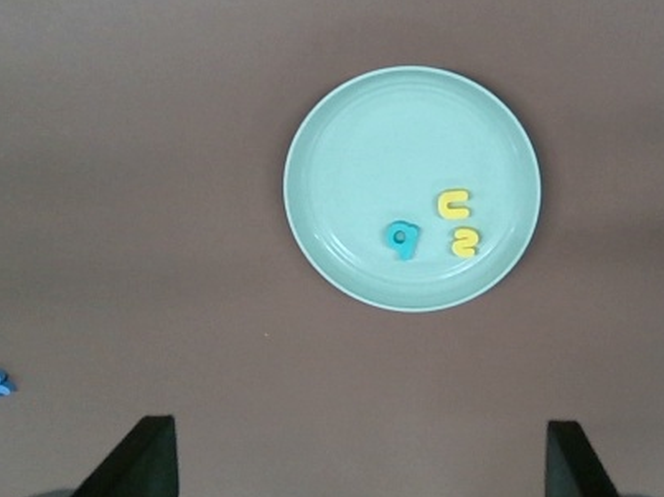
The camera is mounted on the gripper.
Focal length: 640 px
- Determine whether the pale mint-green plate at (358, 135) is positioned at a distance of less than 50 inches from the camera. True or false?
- True
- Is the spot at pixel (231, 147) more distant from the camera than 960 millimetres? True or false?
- False
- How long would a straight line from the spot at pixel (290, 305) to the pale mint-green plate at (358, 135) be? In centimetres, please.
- 16.5 centimetres
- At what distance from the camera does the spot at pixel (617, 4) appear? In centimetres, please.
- 42.7 centimetres
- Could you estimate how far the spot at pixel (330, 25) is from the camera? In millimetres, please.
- 473 millimetres
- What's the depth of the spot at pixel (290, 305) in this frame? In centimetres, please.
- 56.9 centimetres
